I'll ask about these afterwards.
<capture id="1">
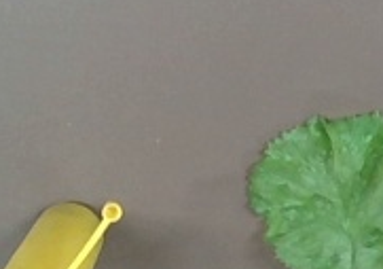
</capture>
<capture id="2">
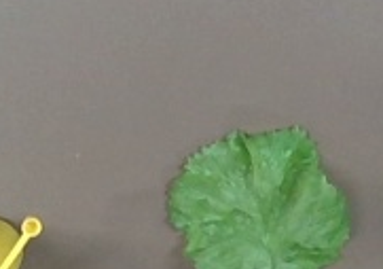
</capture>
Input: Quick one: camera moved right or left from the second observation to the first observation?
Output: Left
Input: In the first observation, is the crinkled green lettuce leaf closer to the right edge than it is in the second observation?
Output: Yes
